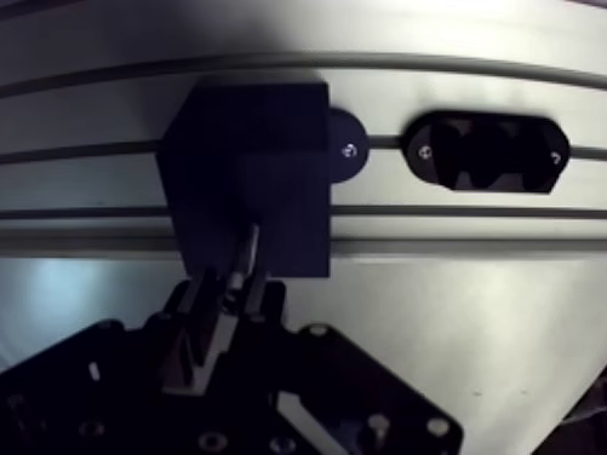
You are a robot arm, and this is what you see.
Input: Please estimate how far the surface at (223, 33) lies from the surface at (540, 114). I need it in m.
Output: 0.183 m
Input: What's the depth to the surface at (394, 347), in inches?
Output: 14.7 in
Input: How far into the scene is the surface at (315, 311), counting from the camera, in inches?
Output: 13.8 in
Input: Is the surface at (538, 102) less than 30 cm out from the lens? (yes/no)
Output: yes
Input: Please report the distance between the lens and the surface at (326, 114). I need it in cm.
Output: 21.2 cm
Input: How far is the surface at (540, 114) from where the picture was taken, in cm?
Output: 24.0 cm
